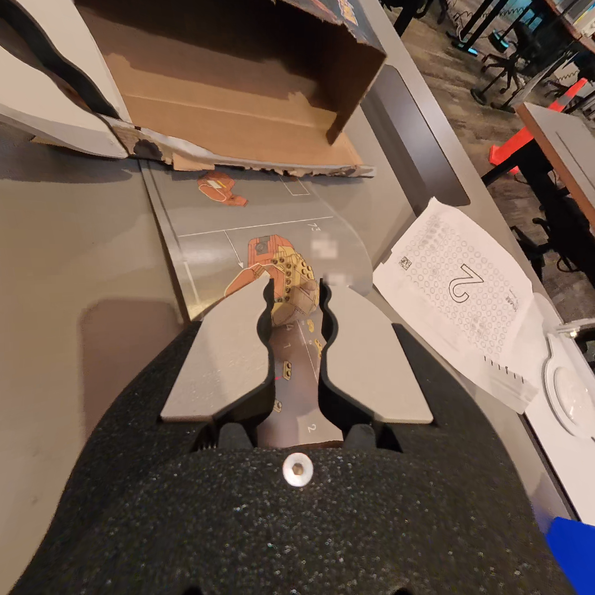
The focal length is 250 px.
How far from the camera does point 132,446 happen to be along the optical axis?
56mm

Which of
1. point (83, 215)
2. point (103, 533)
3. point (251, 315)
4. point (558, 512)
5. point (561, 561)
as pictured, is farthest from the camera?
point (558, 512)

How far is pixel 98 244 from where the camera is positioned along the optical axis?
152mm

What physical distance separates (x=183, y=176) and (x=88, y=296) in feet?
0.332

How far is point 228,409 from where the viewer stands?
64 mm

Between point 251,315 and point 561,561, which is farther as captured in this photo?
point 561,561

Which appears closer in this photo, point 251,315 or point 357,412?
point 357,412

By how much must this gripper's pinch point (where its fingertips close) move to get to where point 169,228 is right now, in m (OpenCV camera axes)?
(-0.074, -0.031, 0.001)

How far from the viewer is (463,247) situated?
265 mm

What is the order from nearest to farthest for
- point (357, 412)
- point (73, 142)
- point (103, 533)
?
point (103, 533), point (357, 412), point (73, 142)

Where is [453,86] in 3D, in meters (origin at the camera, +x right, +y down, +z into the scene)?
(1.745, -2.363, 2.798)

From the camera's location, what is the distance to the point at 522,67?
3.480m

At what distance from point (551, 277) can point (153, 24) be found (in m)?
3.097

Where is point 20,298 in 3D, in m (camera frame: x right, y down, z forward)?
(-0.143, 0.001, 0.129)

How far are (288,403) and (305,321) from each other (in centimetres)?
5.7

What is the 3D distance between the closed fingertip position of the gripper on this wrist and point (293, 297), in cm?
1.3

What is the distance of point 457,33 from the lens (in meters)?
3.476

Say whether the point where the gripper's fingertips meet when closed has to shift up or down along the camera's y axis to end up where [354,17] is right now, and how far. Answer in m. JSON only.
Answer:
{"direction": "up", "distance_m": 0.233}

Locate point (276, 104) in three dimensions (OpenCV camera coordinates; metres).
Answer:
(-0.021, -0.195, 0.253)

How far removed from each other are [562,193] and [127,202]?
1753 mm

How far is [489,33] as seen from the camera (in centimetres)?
396.1

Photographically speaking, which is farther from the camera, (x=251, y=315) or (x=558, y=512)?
(x=558, y=512)

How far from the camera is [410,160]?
323 mm

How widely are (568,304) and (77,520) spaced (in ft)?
10.522

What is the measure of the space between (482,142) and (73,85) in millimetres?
3557

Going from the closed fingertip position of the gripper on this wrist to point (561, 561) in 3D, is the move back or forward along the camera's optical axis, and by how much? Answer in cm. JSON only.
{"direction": "forward", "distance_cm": 4.6}

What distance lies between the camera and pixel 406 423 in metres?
0.063
